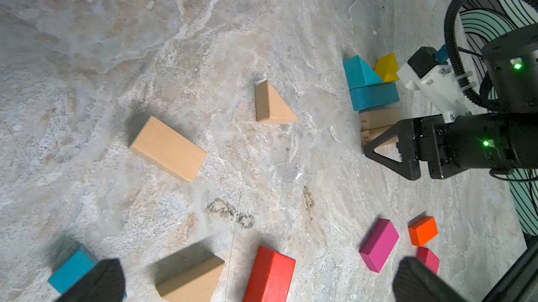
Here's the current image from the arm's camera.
Relative to the teal wedge located at (x=358, y=69), is a rightward gripper move in the camera view a move toward or away from it?

toward

To drag the teal wedge located at (x=358, y=69) toward the middle of the image, which side of it do you hold, left or right?

left

